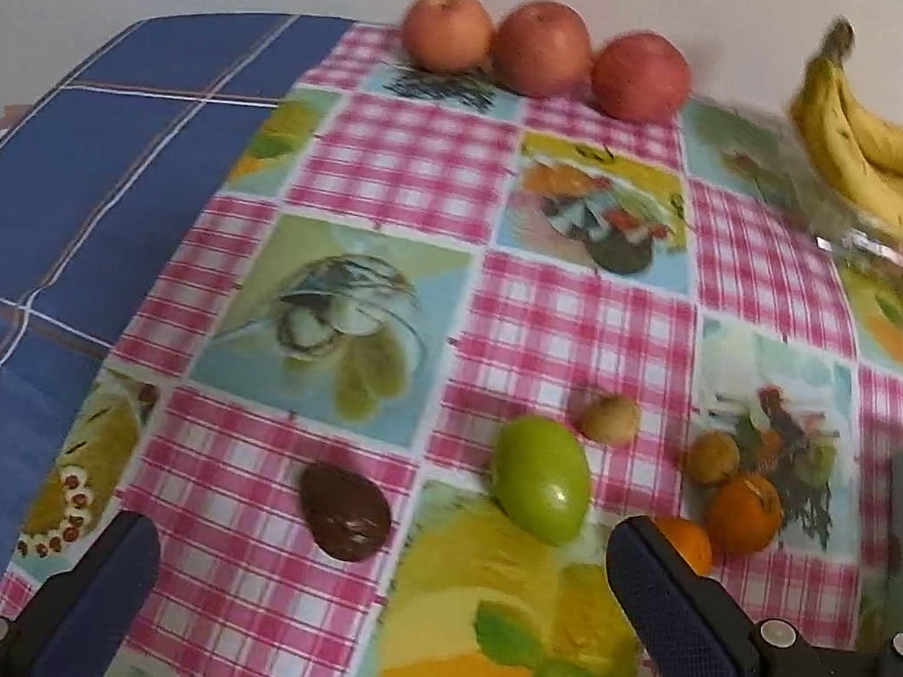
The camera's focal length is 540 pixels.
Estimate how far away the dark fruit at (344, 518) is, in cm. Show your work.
Physical size ≈ 3.7 cm
Endpoints: (344, 465), (344, 561)
Size in the image = 561 - 465 = 96 px
Distance from the camera = focal length * physical size / size in the image = 540 * 3.7 / 96 = 20.8 cm
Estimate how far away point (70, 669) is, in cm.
6.5
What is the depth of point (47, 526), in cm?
21.6
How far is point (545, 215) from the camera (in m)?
0.292
